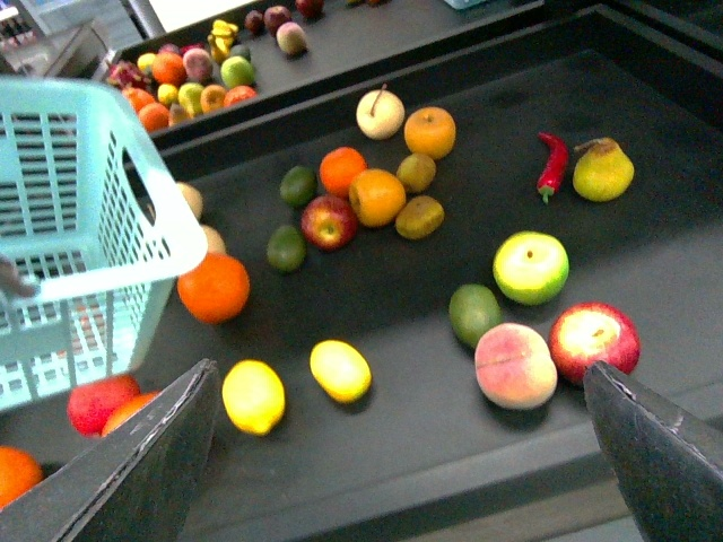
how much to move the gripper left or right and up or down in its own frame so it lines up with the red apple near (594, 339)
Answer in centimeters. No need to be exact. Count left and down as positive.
[-21, 19]
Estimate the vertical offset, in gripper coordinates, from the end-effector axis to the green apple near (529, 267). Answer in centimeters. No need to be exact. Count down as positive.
17
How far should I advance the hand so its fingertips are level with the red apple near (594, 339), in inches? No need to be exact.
10
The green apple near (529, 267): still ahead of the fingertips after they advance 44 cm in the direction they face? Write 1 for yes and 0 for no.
0
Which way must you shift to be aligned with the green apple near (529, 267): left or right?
right
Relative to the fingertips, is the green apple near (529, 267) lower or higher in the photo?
higher
